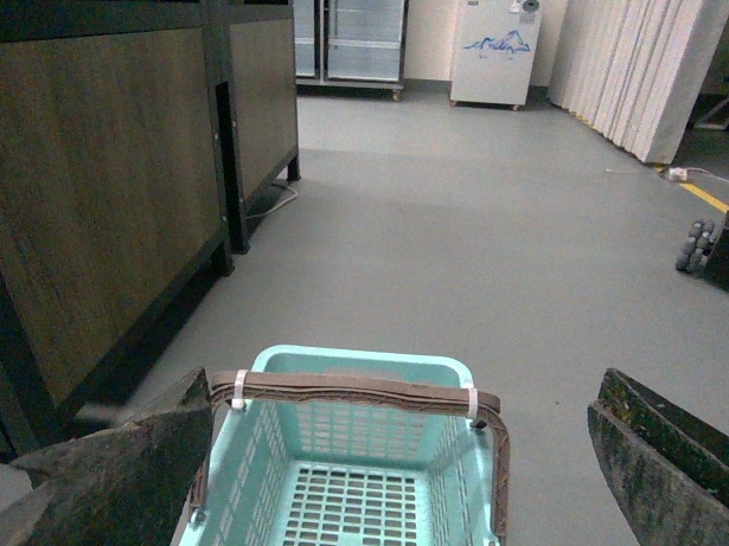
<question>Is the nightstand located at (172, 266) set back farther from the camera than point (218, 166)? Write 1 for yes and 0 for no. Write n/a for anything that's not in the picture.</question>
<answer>n/a</answer>
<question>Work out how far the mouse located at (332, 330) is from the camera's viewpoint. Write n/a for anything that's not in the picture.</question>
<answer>n/a</answer>
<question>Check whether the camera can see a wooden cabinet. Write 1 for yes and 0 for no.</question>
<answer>1</answer>
